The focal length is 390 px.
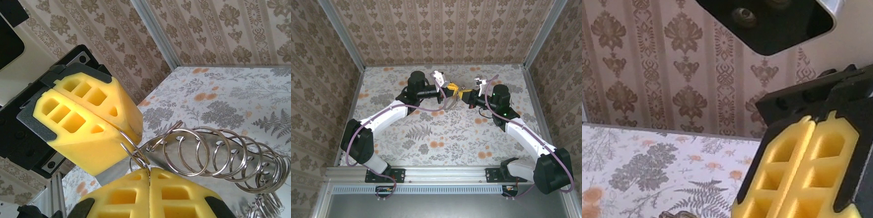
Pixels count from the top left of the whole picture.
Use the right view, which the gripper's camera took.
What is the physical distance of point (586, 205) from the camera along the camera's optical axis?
0.53 m

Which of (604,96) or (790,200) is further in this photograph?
(604,96)

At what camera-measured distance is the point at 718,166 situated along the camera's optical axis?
0.60 metres

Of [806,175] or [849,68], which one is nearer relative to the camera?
[806,175]

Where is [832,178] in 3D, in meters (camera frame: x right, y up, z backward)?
(0.030, -0.020, -0.111)

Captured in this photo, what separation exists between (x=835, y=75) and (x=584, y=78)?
69.2 cm

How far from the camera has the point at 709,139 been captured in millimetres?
663

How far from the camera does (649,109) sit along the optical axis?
76.2 cm

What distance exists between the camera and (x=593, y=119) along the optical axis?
2.651 ft

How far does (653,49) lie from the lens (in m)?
0.70

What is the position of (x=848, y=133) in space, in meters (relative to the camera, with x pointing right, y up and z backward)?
(0.036, -0.007, -0.116)

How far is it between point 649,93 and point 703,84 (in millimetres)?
112

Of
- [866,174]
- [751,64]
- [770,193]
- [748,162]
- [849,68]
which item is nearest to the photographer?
[866,174]

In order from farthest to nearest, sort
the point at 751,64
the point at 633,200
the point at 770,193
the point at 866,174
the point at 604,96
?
the point at 604,96 > the point at 751,64 > the point at 633,200 > the point at 770,193 > the point at 866,174

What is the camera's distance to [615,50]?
2.340ft

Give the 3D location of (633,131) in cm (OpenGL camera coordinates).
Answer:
(-17.0, -4.1, -69.3)

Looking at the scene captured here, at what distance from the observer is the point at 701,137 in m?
0.67

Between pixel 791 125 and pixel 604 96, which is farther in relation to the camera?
pixel 604 96

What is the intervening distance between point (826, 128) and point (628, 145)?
1.870ft

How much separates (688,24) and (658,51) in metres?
0.08

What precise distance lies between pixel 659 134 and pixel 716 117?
0.394ft

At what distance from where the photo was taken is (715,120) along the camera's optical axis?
745 mm
